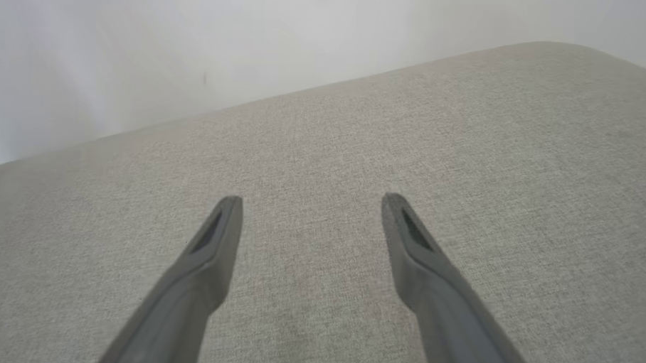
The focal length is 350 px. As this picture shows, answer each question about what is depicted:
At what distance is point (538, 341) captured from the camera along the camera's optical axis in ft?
0.479

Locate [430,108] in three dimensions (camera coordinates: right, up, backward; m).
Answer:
(0.093, 0.064, -0.302)

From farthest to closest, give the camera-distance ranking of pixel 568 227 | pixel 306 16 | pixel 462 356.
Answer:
pixel 306 16 → pixel 568 227 → pixel 462 356

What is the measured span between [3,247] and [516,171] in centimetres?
36.4

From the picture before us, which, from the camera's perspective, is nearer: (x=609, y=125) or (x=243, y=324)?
(x=243, y=324)

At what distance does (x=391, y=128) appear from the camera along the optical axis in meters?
0.282

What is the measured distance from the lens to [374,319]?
0.539 feet

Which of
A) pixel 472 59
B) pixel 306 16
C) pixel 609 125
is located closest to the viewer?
pixel 609 125

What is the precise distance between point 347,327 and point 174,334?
0.111 meters

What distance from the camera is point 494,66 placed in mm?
363

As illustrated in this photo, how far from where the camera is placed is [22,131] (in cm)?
55.5

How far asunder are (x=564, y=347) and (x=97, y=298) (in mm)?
234

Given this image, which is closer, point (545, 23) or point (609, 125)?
point (609, 125)

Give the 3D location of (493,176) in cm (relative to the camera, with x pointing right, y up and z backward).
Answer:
(10.7, 0.3, -22.0)

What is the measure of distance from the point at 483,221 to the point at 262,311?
0.127 metres

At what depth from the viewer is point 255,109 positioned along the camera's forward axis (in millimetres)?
380

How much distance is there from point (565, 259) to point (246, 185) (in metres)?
0.196

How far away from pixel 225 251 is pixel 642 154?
0.264 meters

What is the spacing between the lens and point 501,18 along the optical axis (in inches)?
20.88

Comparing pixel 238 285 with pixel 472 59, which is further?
pixel 472 59

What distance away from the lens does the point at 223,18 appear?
49.4cm

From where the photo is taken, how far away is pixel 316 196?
23.1 cm

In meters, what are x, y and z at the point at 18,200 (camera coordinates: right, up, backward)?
(-0.273, -0.017, -0.305)
